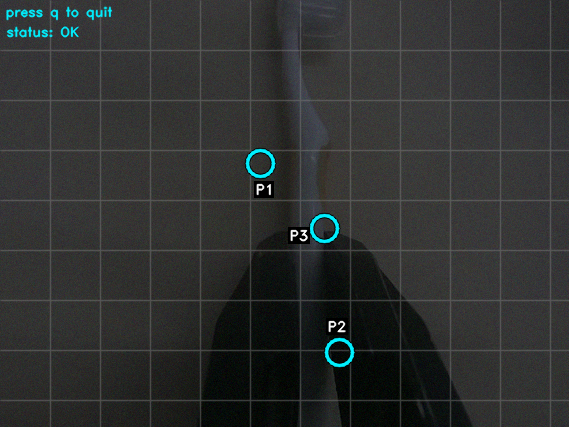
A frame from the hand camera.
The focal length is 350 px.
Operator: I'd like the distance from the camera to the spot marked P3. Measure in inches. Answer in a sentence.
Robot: The depth is 4.4 in.
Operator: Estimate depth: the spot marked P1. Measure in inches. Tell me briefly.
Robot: Roughly 4.4 in from the viewpoint.
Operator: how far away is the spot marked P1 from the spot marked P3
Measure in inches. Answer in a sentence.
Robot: I get 1.1 in.
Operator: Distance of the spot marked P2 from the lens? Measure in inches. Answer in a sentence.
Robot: That's 2.7 in.
